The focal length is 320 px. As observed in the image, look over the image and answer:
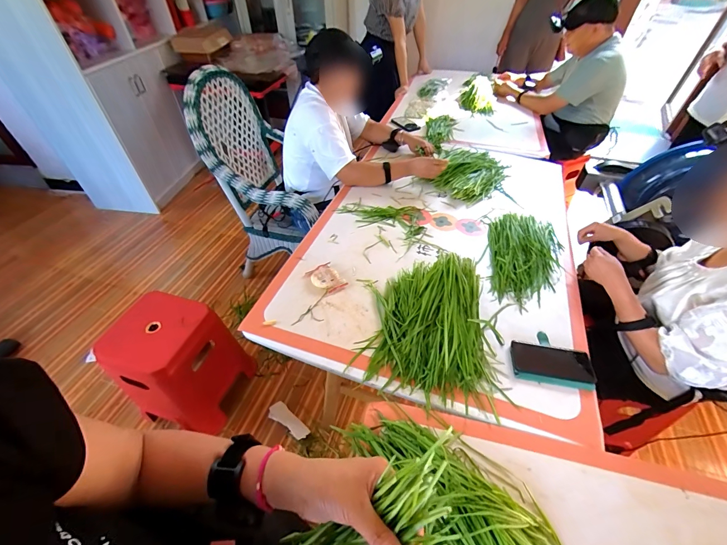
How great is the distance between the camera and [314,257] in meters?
0.973

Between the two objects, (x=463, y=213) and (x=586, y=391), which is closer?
(x=586, y=391)

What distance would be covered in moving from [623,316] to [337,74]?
1.202m

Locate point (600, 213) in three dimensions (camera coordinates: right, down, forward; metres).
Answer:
(1.565, -0.393, 2.103)

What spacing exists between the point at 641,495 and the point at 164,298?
1410mm

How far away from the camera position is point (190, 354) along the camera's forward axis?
113.7 centimetres

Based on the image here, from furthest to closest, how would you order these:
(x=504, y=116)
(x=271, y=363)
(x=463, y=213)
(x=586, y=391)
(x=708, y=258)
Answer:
(x=504, y=116) > (x=271, y=363) > (x=463, y=213) > (x=708, y=258) > (x=586, y=391)

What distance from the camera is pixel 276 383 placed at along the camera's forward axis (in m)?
1.501

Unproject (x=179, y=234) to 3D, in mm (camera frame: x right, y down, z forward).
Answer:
(-1390, -289, 2407)

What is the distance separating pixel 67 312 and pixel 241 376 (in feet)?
4.177

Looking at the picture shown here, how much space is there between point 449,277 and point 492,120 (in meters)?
1.422

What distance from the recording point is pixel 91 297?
197.5 cm

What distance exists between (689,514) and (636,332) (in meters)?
0.400

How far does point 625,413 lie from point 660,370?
36.8 cm

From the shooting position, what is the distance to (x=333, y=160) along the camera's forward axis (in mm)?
1228

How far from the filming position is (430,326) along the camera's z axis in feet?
2.322

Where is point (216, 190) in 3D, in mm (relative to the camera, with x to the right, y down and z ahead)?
(-1208, -674, 2606)

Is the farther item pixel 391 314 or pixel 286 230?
pixel 286 230

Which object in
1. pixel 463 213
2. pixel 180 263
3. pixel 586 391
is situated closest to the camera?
pixel 586 391

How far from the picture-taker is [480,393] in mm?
671

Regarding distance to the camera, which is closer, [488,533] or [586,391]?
[488,533]

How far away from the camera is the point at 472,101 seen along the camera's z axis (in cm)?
186.7

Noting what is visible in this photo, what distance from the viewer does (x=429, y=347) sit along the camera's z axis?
69.8 centimetres
